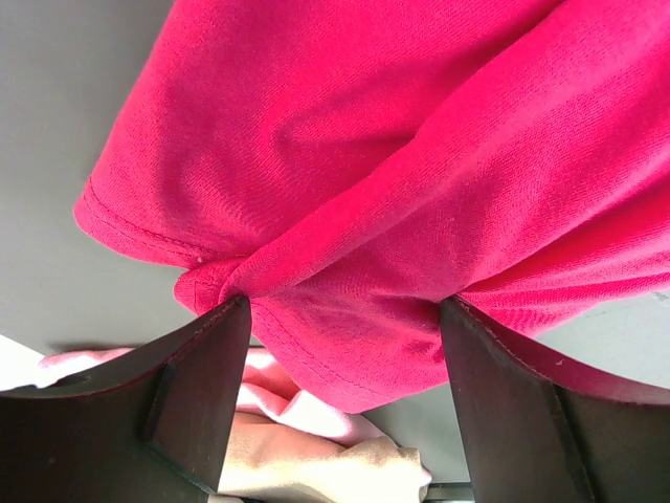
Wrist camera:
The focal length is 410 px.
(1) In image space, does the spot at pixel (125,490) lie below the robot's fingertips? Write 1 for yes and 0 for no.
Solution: 1
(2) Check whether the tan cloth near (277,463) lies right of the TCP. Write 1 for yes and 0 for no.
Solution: 0
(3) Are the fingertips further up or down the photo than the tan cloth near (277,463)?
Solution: up
